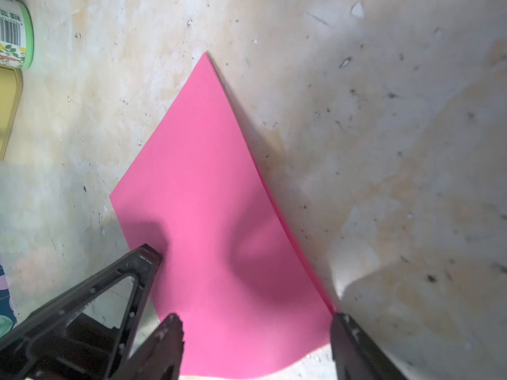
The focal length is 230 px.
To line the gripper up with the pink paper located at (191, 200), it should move 37 mm left and 23 mm up.
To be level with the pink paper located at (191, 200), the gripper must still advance 62 mm.
